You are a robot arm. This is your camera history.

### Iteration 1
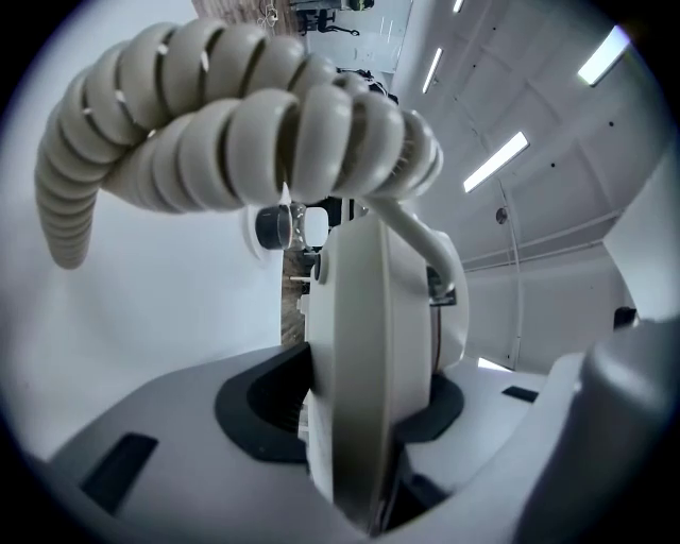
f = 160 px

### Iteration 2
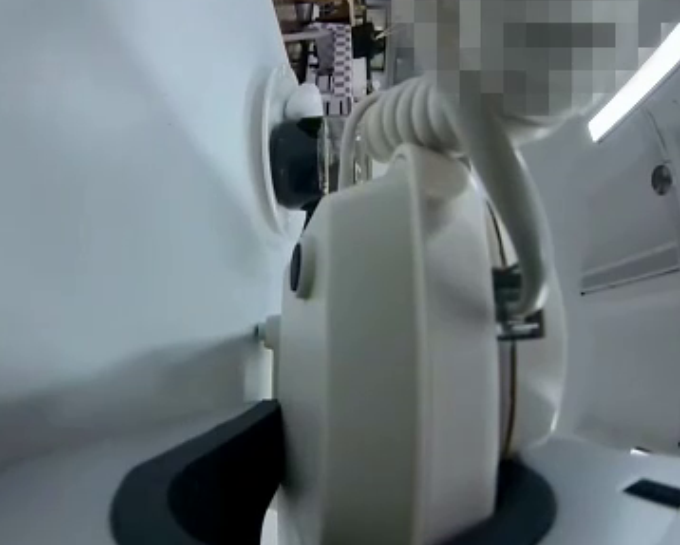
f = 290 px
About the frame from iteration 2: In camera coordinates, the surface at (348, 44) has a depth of 7.7 ft.
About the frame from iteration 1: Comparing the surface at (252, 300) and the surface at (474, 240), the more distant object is the surface at (474, 240).
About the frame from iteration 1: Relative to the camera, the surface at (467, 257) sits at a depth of 9.3 ft.
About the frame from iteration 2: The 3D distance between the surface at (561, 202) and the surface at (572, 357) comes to 6.0 ft.
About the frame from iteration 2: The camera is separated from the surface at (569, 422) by 8.1 ft.
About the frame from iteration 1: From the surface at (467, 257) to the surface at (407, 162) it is 12.5 ft.
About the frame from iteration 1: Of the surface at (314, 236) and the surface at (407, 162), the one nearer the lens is the surface at (407, 162).
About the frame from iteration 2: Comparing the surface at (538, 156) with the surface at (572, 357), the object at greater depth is the surface at (538, 156).
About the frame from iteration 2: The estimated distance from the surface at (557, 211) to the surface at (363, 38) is 9.8 ft.
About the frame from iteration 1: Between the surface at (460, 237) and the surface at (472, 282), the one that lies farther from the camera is the surface at (460, 237).
